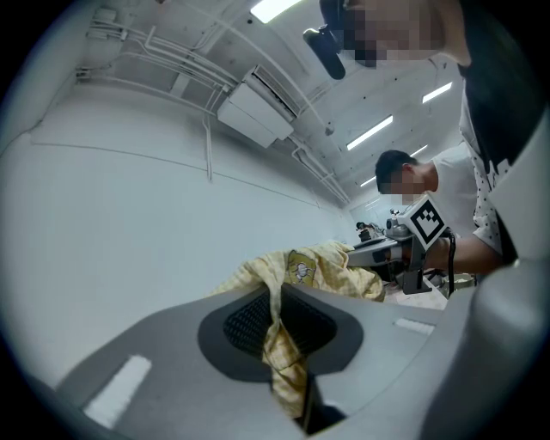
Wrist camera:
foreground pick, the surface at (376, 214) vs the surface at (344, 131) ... the surface at (344, 131)
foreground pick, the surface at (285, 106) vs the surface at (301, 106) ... the surface at (285, 106)
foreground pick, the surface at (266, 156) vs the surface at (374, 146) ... the surface at (266, 156)
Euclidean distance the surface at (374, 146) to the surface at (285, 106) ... 402 centimeters
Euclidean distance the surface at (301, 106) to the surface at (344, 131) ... 168 centimeters
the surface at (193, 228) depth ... 78 centimeters
